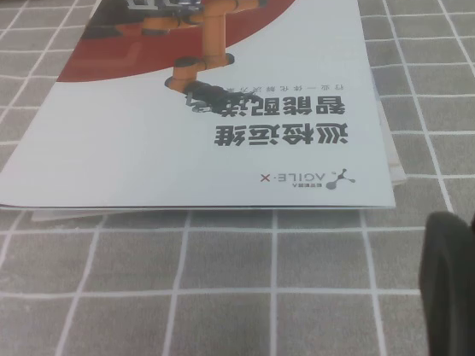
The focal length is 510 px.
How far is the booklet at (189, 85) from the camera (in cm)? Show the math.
Actual size ≈ 20.9 cm
Opposite edges: (54, 86), (373, 85)
Size in the image = √((373 − 54)² + (86 − 85)²) = 319 px
Distance from the camera = focal length × actual size ÷ size in the image = 510 × 20.9 ÷ 319 = 33.4 cm
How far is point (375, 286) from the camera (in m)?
0.252
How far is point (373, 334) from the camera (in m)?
0.236
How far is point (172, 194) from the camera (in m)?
0.270
